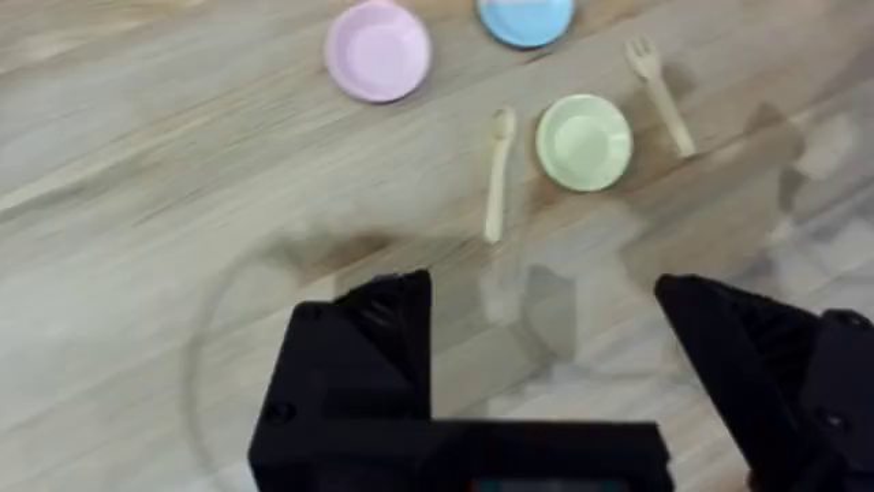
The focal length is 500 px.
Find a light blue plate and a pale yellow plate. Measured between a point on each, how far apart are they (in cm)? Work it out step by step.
Light blue plate: at (526, 22), depth: about 41.1 cm
Pale yellow plate: at (583, 130), depth: about 40.9 cm
Offset across the image: about 10.1 cm
Depth offset = 41.1 - 40.9 = 0.2 cm
Straight-line distance = sqrt(offset across the image^2 + depth offset^2) = sqrt(10.1^2 + 0.2^2) = 10.1 cm
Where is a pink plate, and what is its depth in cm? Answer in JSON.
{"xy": [377, 47], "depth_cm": 39.1}
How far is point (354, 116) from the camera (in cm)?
38.9
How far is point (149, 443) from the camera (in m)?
0.35
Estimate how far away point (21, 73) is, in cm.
35.9
